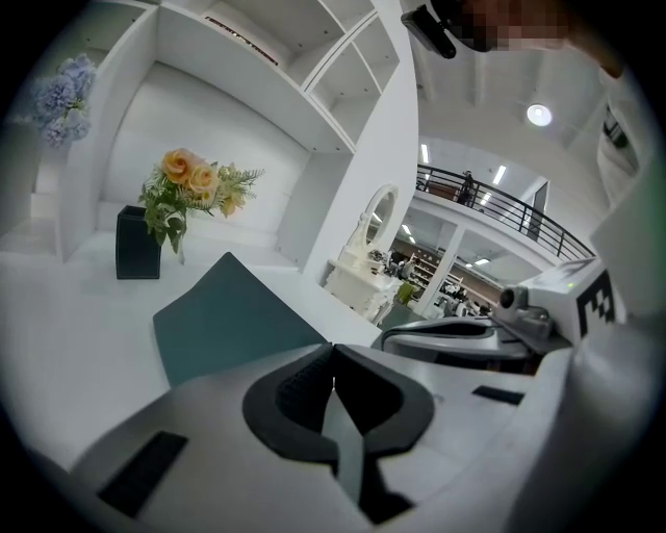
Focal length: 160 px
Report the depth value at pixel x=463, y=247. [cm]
I'd estimate 388.4cm.

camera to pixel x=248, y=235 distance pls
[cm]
60.7cm.

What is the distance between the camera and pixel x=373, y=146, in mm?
It's about 920mm away.

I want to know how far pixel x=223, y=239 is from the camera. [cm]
Around 52.9cm.

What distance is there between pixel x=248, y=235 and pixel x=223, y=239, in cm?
Best guess: 10.5cm.

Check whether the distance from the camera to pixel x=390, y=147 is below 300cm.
yes

